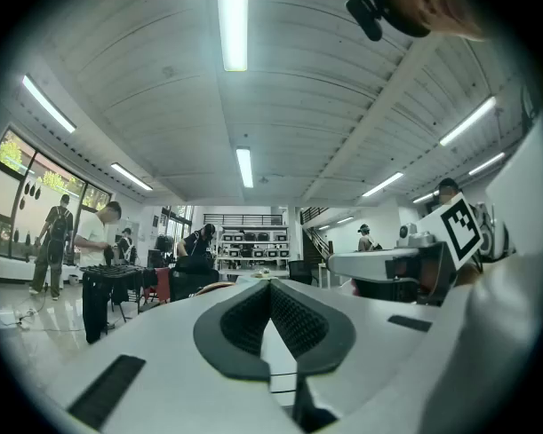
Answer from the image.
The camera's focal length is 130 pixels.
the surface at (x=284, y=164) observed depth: 262 cm
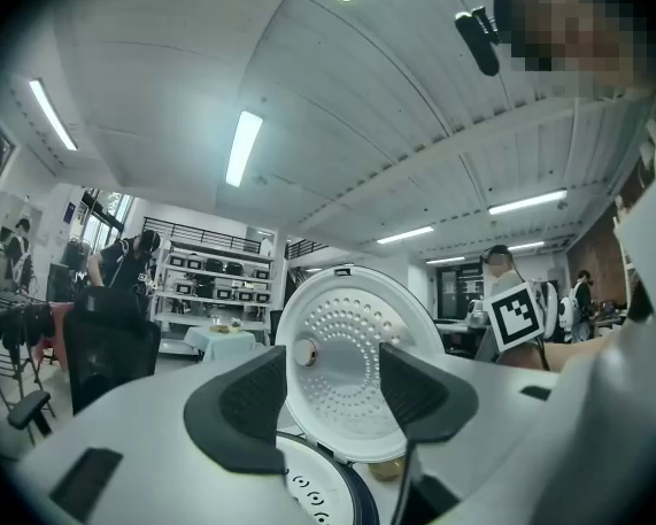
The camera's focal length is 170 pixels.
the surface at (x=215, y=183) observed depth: 232 cm
